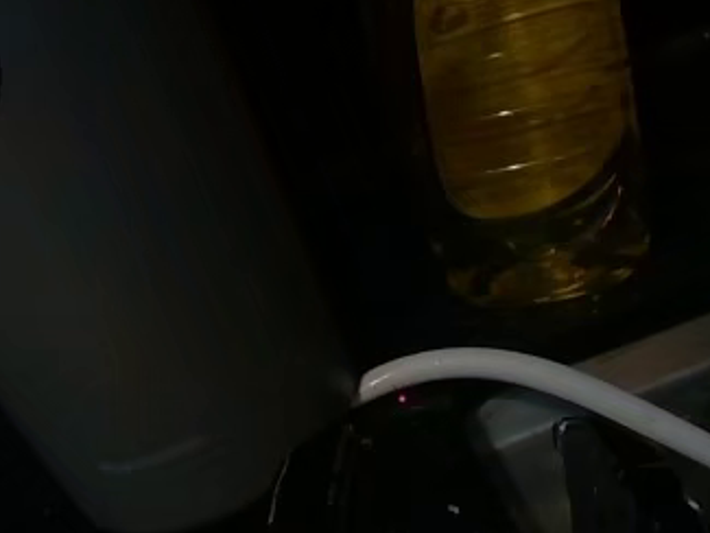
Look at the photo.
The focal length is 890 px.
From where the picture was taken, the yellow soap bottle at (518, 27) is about 31.6 centimetres away.
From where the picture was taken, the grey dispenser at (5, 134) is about 22.6 centimetres away.
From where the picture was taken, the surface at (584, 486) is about 9.3 centimetres away.
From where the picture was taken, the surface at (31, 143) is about 22.9 centimetres away.
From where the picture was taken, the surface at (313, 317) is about 30.2 centimetres away.
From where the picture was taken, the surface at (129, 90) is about 23.7 centimetres away.
